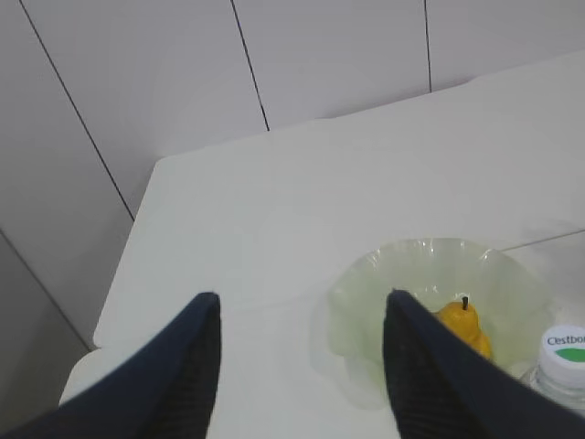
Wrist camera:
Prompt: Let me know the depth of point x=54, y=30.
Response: 0.897 metres.

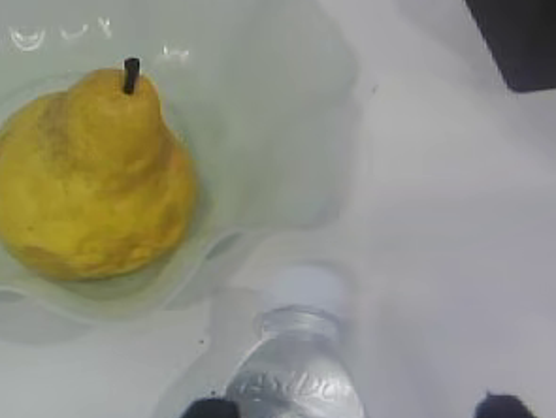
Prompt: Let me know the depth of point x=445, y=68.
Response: 0.442 metres.

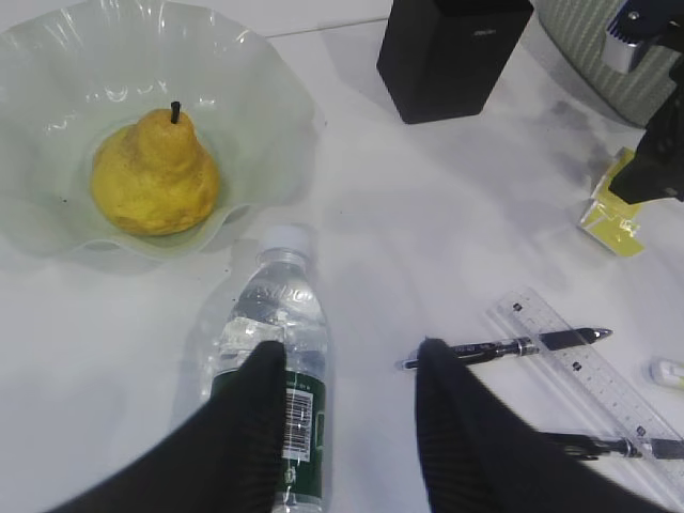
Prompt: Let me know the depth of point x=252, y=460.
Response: 0.080 metres.

